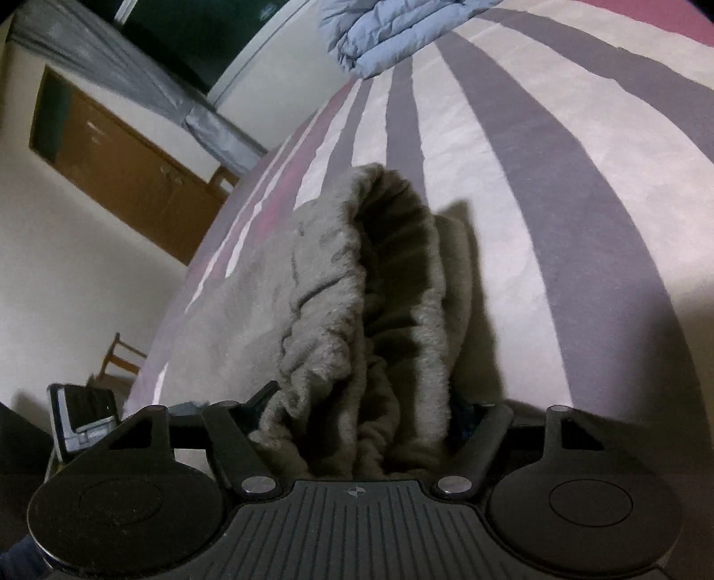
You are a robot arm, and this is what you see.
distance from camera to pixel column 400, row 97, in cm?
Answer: about 38.0 cm
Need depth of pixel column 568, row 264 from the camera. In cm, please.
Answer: about 11.6 cm
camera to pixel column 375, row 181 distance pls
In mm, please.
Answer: about 143 mm
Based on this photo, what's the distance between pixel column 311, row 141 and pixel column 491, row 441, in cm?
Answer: about 71.0 cm
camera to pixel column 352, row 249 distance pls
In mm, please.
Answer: about 124 mm
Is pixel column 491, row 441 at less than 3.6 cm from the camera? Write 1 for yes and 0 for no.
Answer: 0
